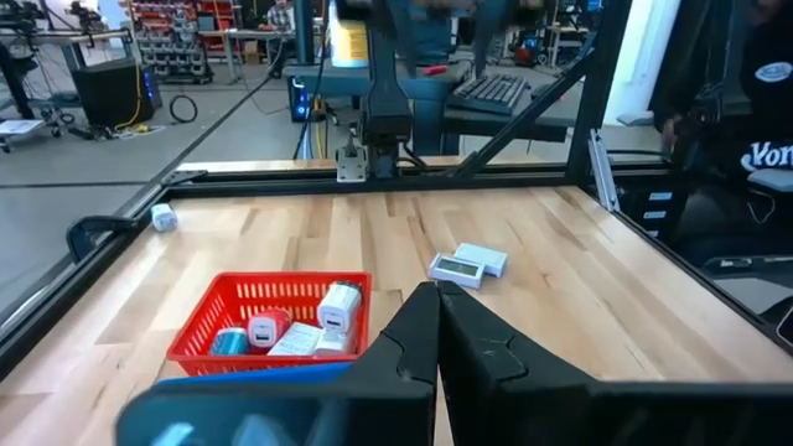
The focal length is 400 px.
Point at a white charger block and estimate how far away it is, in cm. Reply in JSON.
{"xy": [472, 253], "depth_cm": 51.1}
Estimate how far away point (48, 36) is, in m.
3.367
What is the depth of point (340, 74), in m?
0.957
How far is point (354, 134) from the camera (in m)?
0.702
